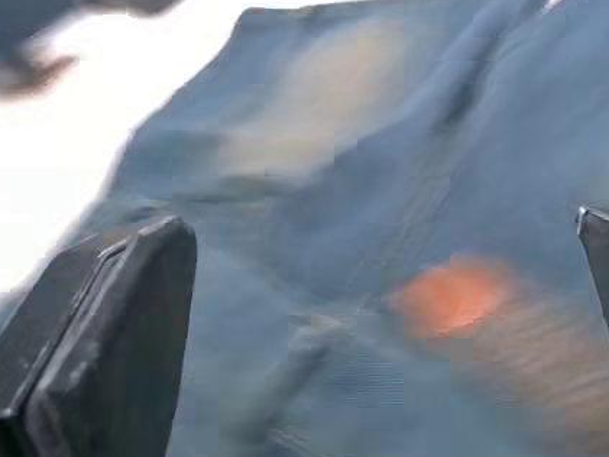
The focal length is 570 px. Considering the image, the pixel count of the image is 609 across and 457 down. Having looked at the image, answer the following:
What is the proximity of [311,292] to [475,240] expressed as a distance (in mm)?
70

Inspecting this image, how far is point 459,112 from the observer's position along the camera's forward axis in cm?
24.3

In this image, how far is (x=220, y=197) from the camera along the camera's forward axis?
1.093 ft

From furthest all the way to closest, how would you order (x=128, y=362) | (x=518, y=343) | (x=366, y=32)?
(x=366, y=32) > (x=518, y=343) > (x=128, y=362)

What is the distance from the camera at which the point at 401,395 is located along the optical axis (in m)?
0.176

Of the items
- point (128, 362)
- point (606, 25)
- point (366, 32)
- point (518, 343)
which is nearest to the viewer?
point (128, 362)

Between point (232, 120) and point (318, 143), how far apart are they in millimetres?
102

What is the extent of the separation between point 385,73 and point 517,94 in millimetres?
108

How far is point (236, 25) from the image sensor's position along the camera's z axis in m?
0.520

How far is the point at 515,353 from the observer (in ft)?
0.540

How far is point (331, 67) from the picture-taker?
37.0 cm

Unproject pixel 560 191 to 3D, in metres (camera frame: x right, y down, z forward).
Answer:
(0.090, -0.013, 0.192)

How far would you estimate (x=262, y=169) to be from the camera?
0.331 metres

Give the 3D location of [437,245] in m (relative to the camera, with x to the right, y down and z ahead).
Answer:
(0.050, 0.006, 0.212)

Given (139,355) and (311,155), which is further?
(311,155)

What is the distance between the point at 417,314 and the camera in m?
0.195

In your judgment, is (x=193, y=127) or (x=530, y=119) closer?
(x=530, y=119)

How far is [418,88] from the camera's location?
284 mm

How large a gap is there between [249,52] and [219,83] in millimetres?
37

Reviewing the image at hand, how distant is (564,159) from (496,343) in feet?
0.248

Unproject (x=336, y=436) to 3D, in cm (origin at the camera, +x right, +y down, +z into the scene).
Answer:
(1.0, 6.4, 17.8)

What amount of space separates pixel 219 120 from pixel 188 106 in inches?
2.29
